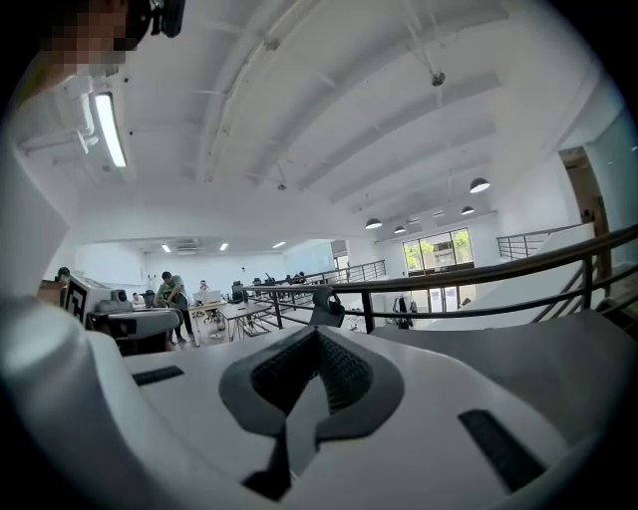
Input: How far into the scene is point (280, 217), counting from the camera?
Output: 420.3 centimetres.
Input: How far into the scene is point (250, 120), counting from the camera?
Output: 197.1 centimetres.
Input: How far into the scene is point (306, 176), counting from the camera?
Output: 433.5 centimetres.
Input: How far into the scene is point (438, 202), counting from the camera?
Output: 528.1 centimetres.
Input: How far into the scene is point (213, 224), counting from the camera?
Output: 301.1 centimetres.
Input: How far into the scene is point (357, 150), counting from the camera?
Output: 315.4 centimetres.
